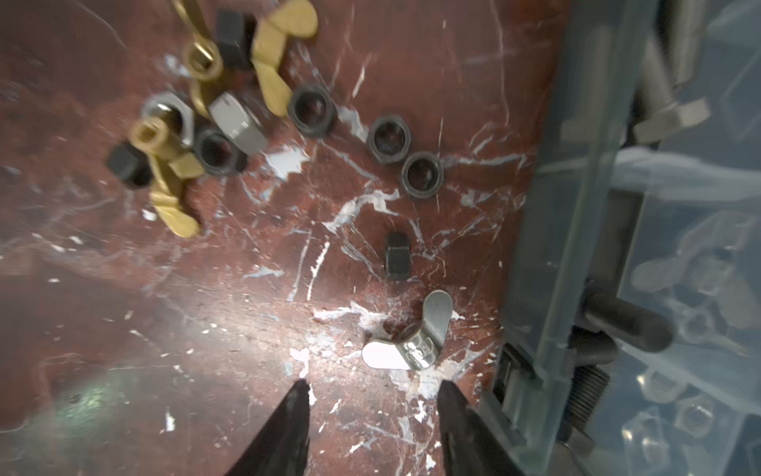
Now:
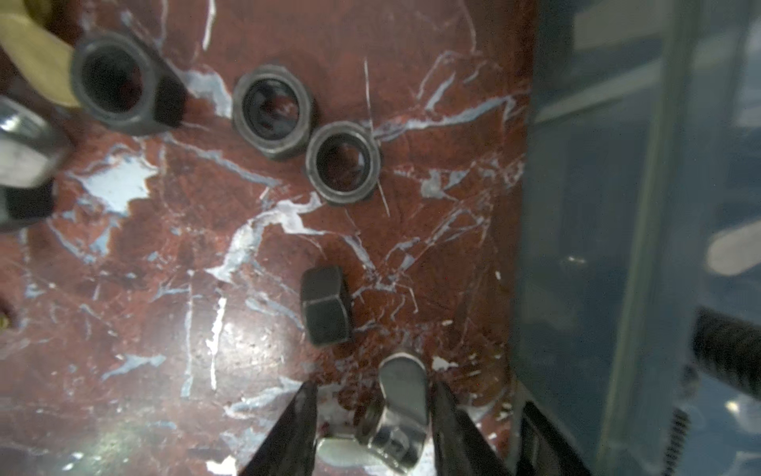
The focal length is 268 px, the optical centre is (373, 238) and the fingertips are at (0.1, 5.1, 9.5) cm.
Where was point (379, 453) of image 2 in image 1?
[410, 355]
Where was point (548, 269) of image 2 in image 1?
[533, 267]
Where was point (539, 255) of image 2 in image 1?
[528, 256]
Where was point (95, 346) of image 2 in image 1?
[244, 256]
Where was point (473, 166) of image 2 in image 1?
[495, 191]
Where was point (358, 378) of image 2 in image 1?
[399, 313]
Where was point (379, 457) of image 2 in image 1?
[405, 359]
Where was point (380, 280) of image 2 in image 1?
[426, 251]
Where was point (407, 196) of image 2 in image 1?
[452, 202]
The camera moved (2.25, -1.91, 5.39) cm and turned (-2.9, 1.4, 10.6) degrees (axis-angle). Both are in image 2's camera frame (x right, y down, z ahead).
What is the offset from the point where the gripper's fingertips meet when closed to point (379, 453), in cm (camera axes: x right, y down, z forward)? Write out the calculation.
In image 1: (410, 355)
Lens distortion: small
With the camera's turn undone = (410, 355) rotated by (2.9, -1.4, -10.6) degrees = (422, 331)
Shift in y = 331 - 453 = -122 px
Pixels from centre = 331 - 238 = 93 px
Depth = (focal length * move down - pixels from centre * move ahead) / shift = (268 * (-1.91) - 93 * 5.39) / (-122) = (-511.88 - 501.27) / (-122) = -1013.15 / (-122) = 8.3 cm
Right of the camera ~ 0.2 cm
Down from the camera ~ 6.2 cm
Offset = (right, down, depth) - fingertips = (0.2, 6.2, 8.3) - (0.1, 5.1, 9.5) = (0.1, 1.1, -1.2) cm
Between the fingers? yes
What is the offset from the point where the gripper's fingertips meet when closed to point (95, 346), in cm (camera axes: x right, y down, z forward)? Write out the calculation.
In image 1: (244, 256)
Lens distortion: small
With the camera's turn undone = (244, 256) rotated by (2.9, -1.4, -10.6) degrees = (241, 267)
Shift in x = 241 - 95 = 146 px
Pixels from centre = 241 - 373 = -132 px
Depth = (focal length * move right - pixels from centre * move ahead) / shift = (268 * 2.25 - (-132) * 5.39) / 146 = (603 - (-711.48)) / 146 = 1314.48 / 146 = 9.0 cm
Right of the camera ~ -9.3 cm
Down from the camera ~ 3.4 cm
Offset = (right, down, depth) - fingertips = (-9.3, 3.4, 9.0) - (0.1, 5.1, 9.5) = (-9.4, -1.7, -0.5) cm
Between the fingers? no
